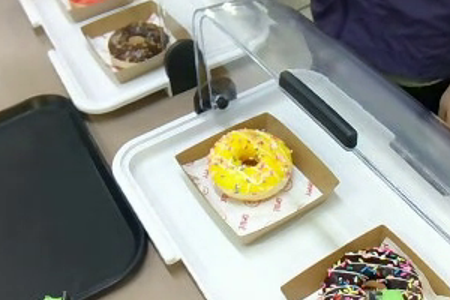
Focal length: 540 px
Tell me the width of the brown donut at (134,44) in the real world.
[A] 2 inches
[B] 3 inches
[B]

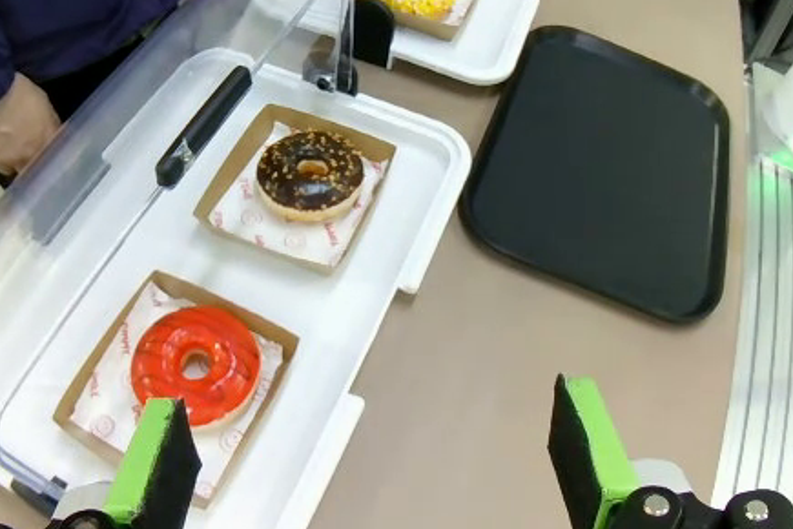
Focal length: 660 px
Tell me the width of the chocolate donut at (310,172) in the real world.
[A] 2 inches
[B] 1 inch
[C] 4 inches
[C]

